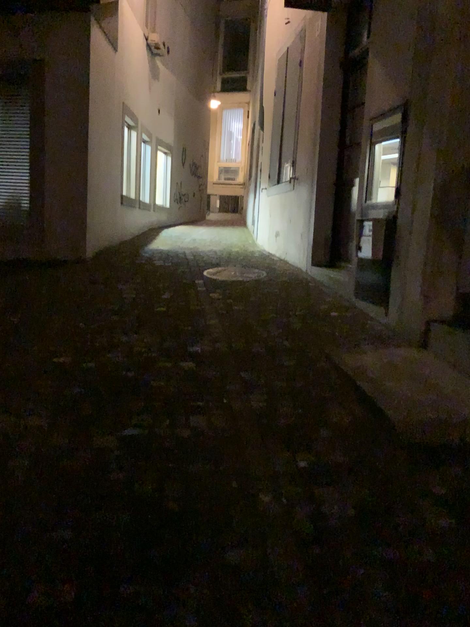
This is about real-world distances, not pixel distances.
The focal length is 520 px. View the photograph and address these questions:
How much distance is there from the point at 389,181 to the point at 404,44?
952mm

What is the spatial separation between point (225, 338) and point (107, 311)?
1.10m

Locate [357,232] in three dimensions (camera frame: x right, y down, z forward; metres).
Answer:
(1.04, -0.62, 4.40)

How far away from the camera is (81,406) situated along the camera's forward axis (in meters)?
2.40

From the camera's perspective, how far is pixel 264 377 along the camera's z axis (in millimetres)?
2891

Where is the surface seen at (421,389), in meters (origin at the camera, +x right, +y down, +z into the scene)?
(0.93, 0.41, 2.58)

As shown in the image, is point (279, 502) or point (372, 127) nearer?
point (279, 502)

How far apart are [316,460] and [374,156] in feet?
9.17

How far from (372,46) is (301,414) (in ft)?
10.8

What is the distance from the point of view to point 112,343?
3.32 metres

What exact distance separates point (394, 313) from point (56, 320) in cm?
246

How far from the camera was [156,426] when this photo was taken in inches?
90.7

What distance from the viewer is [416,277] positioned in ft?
11.4

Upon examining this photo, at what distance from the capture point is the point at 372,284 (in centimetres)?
419

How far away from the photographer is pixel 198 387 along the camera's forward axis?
2721 millimetres

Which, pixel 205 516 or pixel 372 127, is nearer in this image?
pixel 205 516

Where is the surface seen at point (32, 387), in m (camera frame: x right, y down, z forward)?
(-1.00, 0.40, 2.58)

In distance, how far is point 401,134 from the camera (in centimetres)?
368

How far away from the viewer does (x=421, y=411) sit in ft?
7.60

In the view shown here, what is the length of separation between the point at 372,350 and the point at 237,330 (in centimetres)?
95
